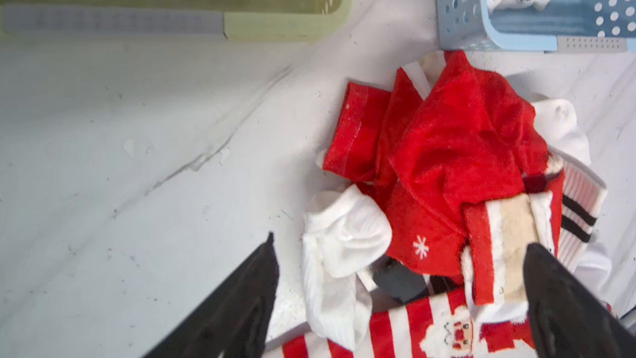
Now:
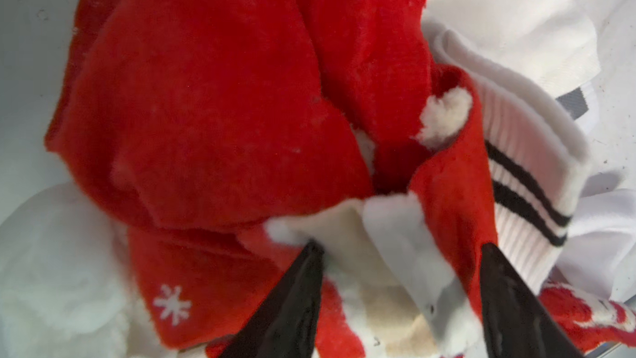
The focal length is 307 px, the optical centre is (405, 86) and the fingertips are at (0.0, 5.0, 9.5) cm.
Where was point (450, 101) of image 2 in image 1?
[556, 162]
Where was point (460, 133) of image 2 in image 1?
[560, 176]
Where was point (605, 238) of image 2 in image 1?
[591, 271]
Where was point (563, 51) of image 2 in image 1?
[575, 149]
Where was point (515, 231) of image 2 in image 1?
[562, 237]
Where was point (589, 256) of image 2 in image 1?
[584, 281]
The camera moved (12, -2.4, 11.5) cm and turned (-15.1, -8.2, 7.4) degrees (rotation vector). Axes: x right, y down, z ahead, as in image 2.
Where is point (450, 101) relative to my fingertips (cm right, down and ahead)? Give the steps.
In image 1: (556, 162)
Lens distortion: small
With the camera's turn undone = (556, 162) rotated by (15.1, 8.2, -7.4) degrees = (615, 58)
Parallax in x = 615 - 450 = 165 px
Pixels from centre = 615 - 405 = 210 px
Depth = (focal length * move right - pixels from centre * move ahead) / parallax = (307 * 12 - 210 * 11.5) / 165 = (3684 - 2415) / 165 = 1269 / 165 = 7.7 cm
Right of the camera = (x - centre x) * depth / focal length = (450 - 405) * 7.7 / 307 = 1.1 cm
Down from the camera = (y - centre y) * depth / focal length = (101 - 86) * 7.7 / 307 = 0.4 cm
Offset = (right, down, depth) - fingertips = (1.1, 0.4, 7.7) - (0.0, 5.0, 9.5) = (1.1, -4.6, -1.8) cm
Between the fingers? no
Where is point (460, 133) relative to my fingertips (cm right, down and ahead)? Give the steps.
In image 1: (560, 176)
Lens distortion: small
With the camera's turn undone = (560, 176) rotated by (15.1, 8.2, -7.4) degrees = (619, 72)
Parallax in x = 619 - 460 = 159 px
Pixels from centre = 619 - 405 = 214 px
Depth = (focal length * move right - pixels from centre * move ahead) / parallax = (307 * 12 - 214 * 11.5) / 159 = (3684 - 2461) / 159 = 1223 / 159 = 7.7 cm
Right of the camera = (x - centre x) * depth / focal length = (460 - 405) * 7.7 / 307 = 1.4 cm
Down from the camera = (y - centre y) * depth / focal length = (133 - 86) * 7.7 / 307 = 1.2 cm
Offset = (right, down, depth) - fingertips = (1.4, 1.2, 7.7) - (0.0, 5.0, 9.5) = (1.4, -3.8, -1.8) cm
Between the fingers? no
